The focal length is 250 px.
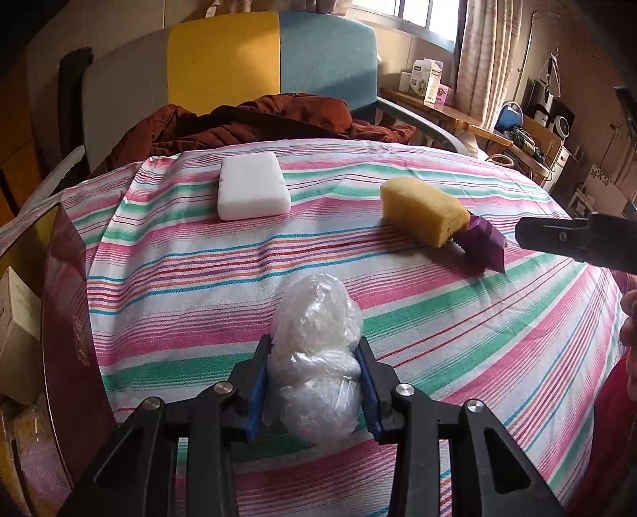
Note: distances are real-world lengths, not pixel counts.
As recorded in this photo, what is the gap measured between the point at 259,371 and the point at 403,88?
1.419 m

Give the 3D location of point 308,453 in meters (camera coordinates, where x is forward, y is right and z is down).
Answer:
(0.089, -0.002, 0.079)

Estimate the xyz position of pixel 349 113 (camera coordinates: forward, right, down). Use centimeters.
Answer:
(43.0, 7.6, -34.8)

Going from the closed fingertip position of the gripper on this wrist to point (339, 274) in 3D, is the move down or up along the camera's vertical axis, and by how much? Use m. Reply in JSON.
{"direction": "up", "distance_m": 0.037}

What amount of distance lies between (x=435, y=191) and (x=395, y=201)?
0.137 ft

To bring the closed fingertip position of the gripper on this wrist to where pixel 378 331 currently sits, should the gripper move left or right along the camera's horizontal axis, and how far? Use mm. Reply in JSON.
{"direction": "right", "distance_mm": 38}

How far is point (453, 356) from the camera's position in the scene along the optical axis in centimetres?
12.8

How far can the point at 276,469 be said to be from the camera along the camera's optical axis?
0.272 feet

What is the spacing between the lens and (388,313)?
14.5 centimetres

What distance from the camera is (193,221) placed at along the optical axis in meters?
0.181

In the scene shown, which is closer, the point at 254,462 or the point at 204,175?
the point at 254,462

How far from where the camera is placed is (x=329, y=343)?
94 millimetres

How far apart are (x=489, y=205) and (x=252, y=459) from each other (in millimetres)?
370

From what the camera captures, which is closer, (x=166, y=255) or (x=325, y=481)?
(x=325, y=481)

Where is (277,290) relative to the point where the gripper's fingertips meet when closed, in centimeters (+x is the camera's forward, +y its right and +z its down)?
(1.6, -2.1, -2.7)

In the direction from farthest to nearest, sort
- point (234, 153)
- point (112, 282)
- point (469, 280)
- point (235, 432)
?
point (234, 153)
point (469, 280)
point (112, 282)
point (235, 432)

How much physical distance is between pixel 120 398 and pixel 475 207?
0.386m

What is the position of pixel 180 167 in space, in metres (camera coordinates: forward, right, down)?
(0.244, -0.160, -0.134)

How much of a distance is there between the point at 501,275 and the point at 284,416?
0.724 ft

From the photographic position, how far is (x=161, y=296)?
13.2 cm

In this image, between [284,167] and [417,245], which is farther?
[284,167]

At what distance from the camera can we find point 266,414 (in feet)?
0.289

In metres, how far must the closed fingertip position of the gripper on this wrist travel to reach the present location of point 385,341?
0.042

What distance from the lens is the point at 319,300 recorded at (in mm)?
103

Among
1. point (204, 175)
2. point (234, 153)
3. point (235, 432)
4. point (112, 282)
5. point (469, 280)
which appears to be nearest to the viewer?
point (235, 432)

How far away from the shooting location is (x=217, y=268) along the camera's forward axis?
0.152 metres

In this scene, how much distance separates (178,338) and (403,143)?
576mm
